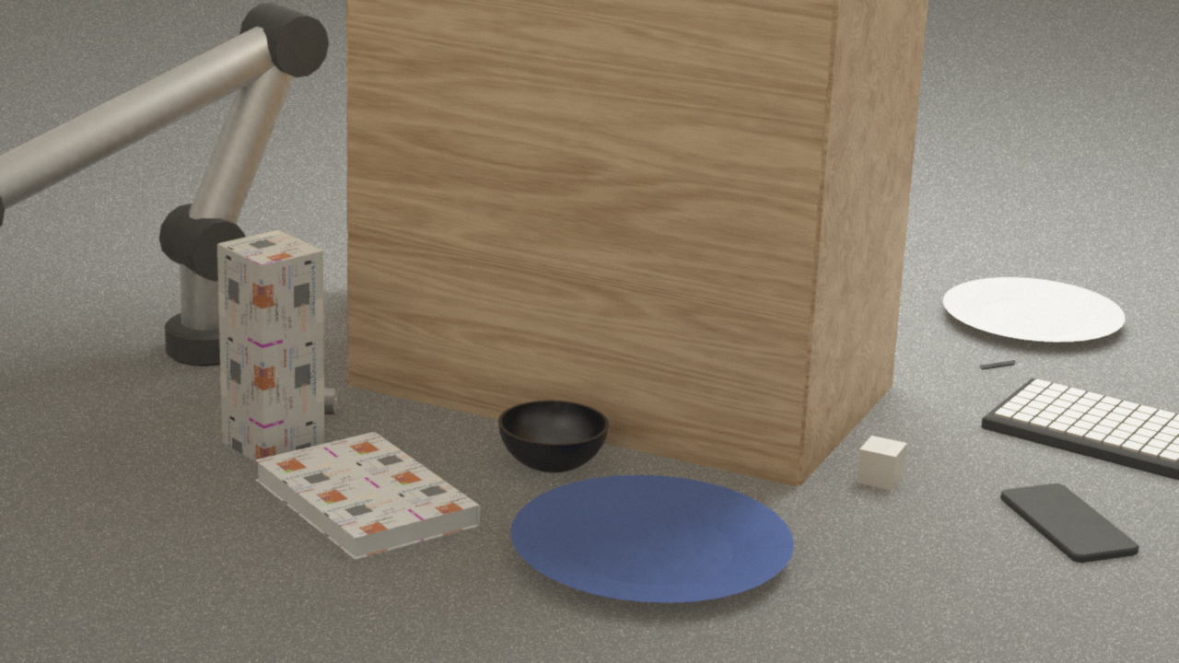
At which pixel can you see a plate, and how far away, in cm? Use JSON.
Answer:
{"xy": [652, 539], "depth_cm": 199.2}

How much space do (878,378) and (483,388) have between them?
1.335 ft

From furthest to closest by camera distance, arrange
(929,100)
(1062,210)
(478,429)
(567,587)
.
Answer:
(929,100)
(1062,210)
(478,429)
(567,587)

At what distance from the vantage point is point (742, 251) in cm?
206.0

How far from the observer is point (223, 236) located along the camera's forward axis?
2298mm

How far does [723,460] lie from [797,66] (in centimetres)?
39.5

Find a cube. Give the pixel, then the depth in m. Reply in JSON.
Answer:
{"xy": [881, 462], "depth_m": 2.109}

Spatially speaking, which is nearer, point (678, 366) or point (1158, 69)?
point (678, 366)

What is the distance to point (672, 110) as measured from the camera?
204.5 centimetres

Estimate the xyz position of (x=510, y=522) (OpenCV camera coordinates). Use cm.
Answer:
(-7.1, 17.2, 202.1)

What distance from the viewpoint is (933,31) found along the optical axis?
3841mm

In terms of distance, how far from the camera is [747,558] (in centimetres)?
195.3

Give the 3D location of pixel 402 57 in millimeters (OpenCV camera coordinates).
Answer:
(-179, -262, 2148)

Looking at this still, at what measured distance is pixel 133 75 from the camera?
3.391 m

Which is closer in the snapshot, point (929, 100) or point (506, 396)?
point (506, 396)

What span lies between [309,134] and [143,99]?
91.0 cm

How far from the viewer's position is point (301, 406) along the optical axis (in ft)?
6.947

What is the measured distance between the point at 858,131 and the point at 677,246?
19.8 cm

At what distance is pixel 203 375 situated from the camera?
231.3cm
